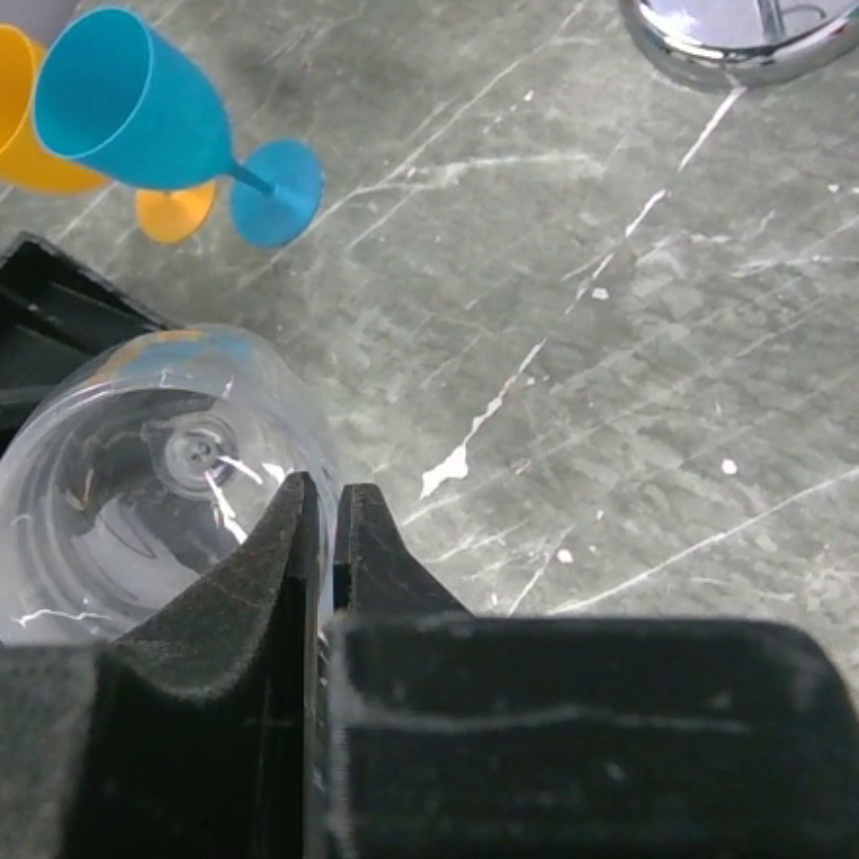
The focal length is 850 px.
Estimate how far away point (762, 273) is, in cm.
42.0
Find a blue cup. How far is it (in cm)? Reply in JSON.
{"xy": [100, 100], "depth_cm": 47.6}
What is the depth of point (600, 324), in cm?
45.6
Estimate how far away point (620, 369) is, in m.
0.447
